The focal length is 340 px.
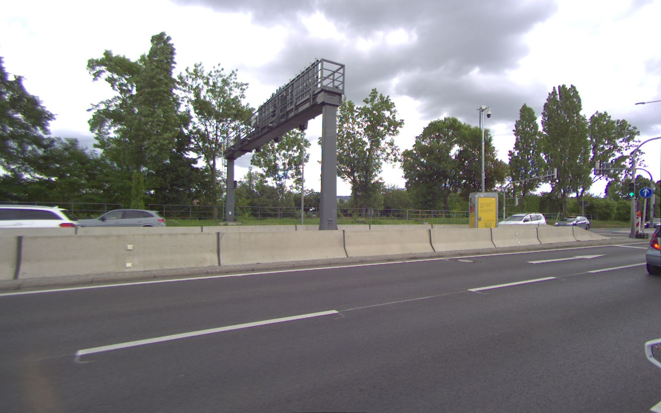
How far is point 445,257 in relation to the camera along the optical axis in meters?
10.2

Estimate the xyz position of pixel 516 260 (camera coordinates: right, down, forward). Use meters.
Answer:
(5.43, 1.45, 10.00)

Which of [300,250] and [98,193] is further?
[98,193]

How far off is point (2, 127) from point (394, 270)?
32.3 m

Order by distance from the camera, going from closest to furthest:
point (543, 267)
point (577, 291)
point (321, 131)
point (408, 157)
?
point (577, 291) < point (543, 267) < point (321, 131) < point (408, 157)

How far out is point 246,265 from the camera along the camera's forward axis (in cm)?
783

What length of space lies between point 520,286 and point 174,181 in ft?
94.4

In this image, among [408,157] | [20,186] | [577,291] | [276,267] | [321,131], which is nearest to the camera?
[577,291]

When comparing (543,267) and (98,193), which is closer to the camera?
(543,267)

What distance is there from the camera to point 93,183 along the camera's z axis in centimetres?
2859

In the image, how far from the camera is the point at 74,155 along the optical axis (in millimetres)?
28290

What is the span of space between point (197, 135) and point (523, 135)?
1636 inches

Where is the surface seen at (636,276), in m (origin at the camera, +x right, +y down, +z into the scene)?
(7.12, 1.52, 7.96)

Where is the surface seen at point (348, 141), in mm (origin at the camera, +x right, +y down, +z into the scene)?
(1681, -7217, 37628)

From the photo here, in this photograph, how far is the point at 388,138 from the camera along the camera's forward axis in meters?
42.6

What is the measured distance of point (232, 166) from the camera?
26.1 meters

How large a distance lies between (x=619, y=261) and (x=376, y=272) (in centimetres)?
820

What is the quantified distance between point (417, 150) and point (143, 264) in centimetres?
4178

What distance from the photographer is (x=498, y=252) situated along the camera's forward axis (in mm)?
11887

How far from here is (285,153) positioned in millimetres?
33857

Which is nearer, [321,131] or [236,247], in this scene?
[236,247]

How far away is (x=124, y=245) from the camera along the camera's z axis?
6.98 metres

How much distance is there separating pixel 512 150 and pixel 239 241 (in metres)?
49.2
